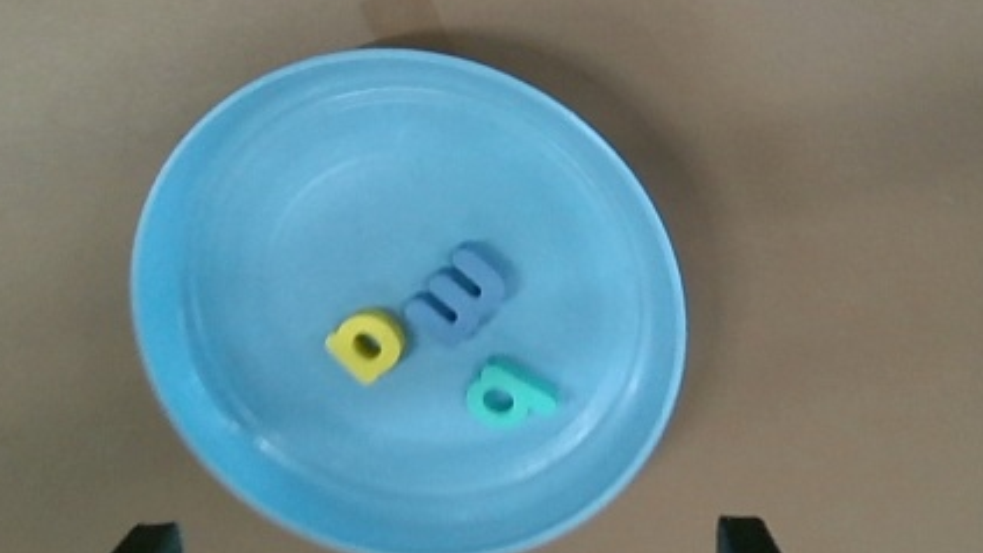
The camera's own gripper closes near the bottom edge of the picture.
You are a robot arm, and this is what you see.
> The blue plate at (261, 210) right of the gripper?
no
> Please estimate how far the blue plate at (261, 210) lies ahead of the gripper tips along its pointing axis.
166 mm
